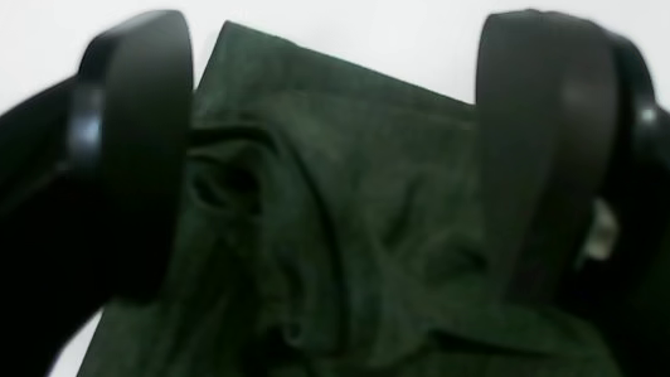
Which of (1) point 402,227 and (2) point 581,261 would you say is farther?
(1) point 402,227

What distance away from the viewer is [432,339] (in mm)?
193

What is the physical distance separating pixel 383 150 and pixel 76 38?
0.308ft

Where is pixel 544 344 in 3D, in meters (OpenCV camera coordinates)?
(0.060, 0.044, 0.200)

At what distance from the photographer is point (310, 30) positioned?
0.206m

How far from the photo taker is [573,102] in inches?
3.07

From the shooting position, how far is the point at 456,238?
0.199 m

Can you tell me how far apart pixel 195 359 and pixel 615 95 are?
13.7 cm

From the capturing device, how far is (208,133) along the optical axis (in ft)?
0.621

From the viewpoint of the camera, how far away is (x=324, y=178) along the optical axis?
193 mm

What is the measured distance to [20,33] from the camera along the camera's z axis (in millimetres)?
193

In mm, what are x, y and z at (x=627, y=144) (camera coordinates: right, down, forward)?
(34, -5, 79)

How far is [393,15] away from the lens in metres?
0.210

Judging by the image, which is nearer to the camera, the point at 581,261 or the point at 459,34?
the point at 581,261

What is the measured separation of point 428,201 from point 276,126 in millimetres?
49

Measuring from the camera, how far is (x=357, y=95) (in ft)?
0.657

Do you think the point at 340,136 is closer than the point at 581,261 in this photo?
No

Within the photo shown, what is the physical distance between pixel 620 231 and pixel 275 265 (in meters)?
0.117

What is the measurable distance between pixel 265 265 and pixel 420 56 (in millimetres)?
80

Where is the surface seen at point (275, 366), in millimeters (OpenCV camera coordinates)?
(-15, 46, 187)

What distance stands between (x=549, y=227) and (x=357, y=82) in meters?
0.124
